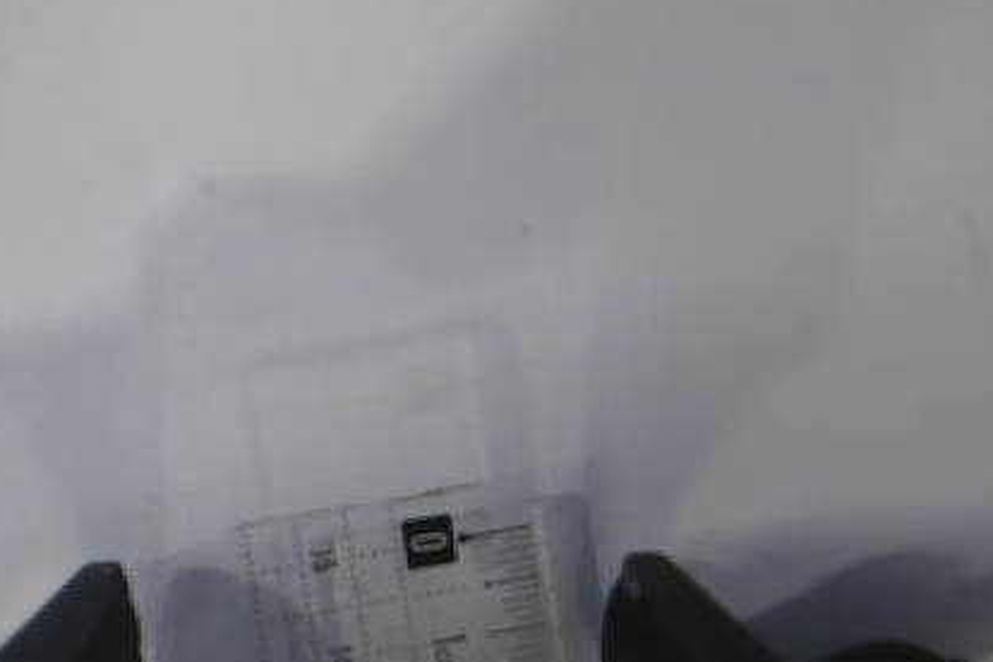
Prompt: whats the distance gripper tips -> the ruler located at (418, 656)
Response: 0.6 inches

